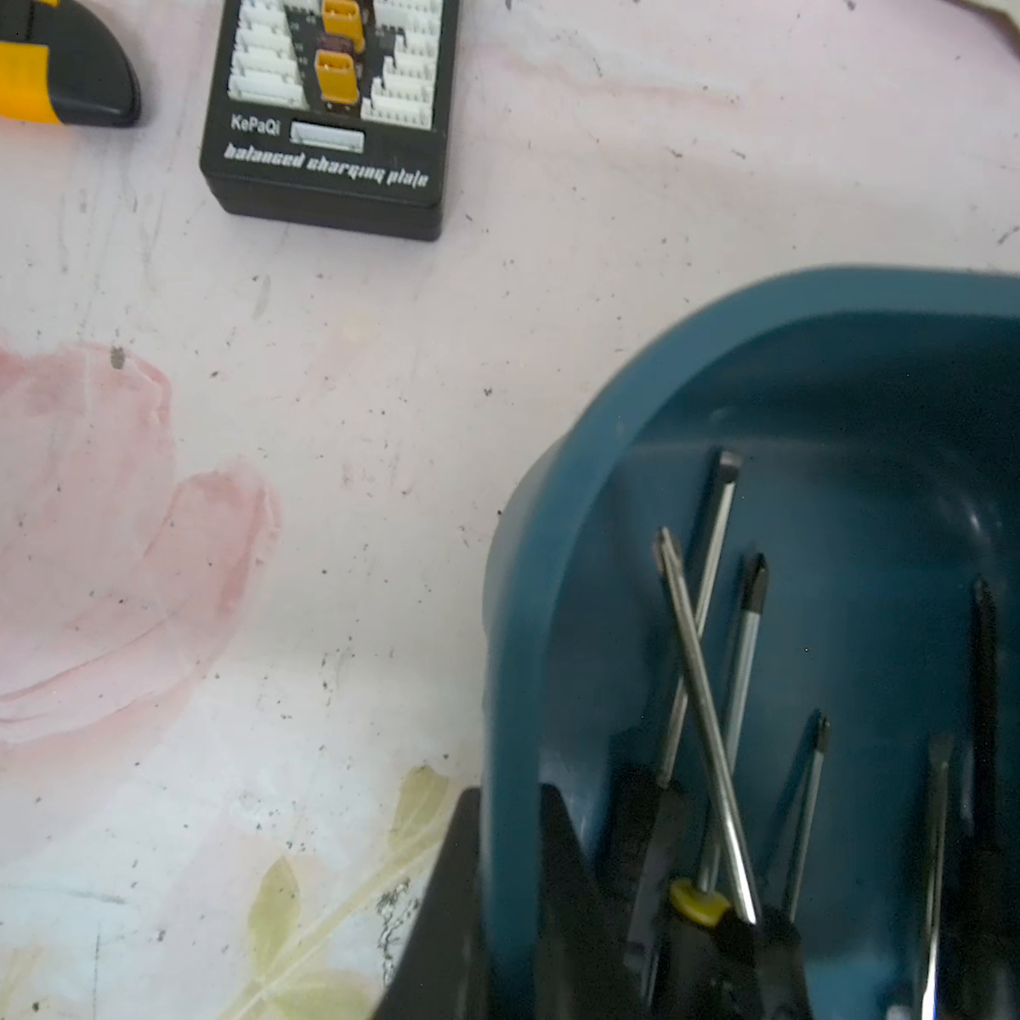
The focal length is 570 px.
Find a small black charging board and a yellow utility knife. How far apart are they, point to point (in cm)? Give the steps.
Small black charging board: pixel (329, 97), depth ≈ 16.4 cm
Yellow utility knife: pixel (12, 58), depth ≈ 15.8 cm
Offset across the image ≈ 8.6 cm
Depth offset = 16.4 - 15.8 = 0.6 cm
Total distance = sqrt(offset across the image^2 + depth offset^2) = sqrt(8.6^2 + 0.6^2) = 8.6 cm
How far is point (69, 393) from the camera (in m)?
0.162
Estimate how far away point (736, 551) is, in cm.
14.5
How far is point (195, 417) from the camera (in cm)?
16.5
